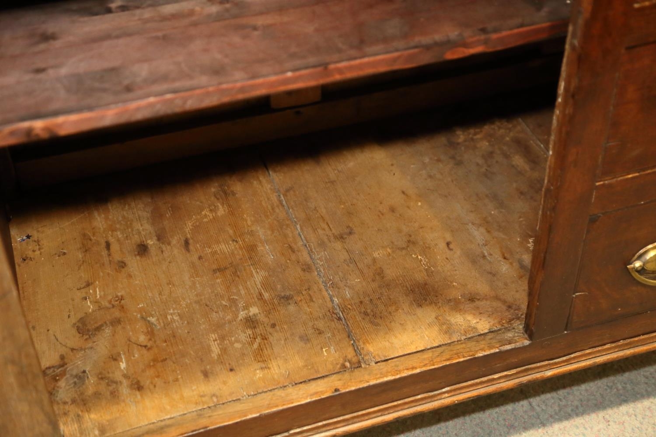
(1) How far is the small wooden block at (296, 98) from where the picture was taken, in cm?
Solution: Around 182.4 cm.
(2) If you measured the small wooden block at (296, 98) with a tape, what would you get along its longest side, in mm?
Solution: Around 79 mm.
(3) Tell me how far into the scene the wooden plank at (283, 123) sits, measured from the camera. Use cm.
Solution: Around 184.4 cm.
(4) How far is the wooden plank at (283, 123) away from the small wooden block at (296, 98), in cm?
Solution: Around 4.6 cm.
